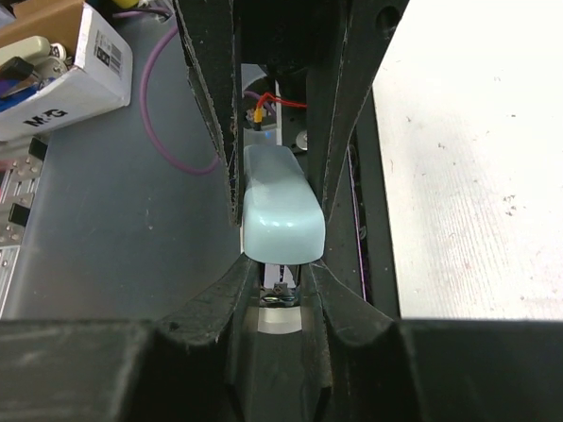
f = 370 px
What's the camera depth reading for the spot at [234, 122]? Roughly is fine. Answer in a sentence.

The spot at [234, 122] is at a depth of 129 mm.

Camera distance of the spot at [420, 285]? Roughly is fine. Answer in a sentence.

The camera is separated from the spot at [420, 285] by 357 mm.

Are the camera and the spot at [83, 274] more than 300 mm apart? Return a boolean.

True

